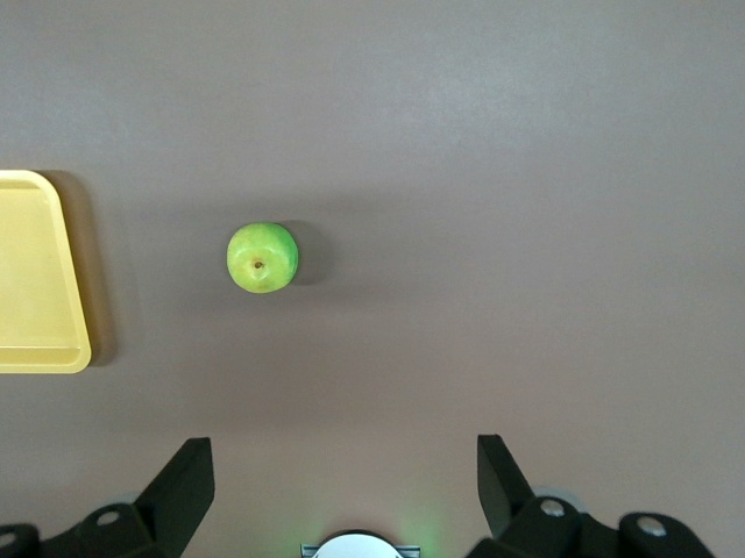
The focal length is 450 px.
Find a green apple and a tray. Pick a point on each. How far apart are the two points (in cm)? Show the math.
Green apple: pixel (262, 250), depth ≈ 49.6 cm
Tray: pixel (42, 322), depth ≈ 60.3 cm
Gap in the image plane ≈ 33.8 cm
Depth gap = 60.3 - 49.6 = 10.7 cm
Straight-line distance = sqrt(gap in the image plane^2 + depth gap^2) = sqrt(33.8^2 + 10.7^2) = 35.5 cm
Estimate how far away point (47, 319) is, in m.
0.601
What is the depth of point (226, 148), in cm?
52.9
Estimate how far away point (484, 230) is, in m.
0.546
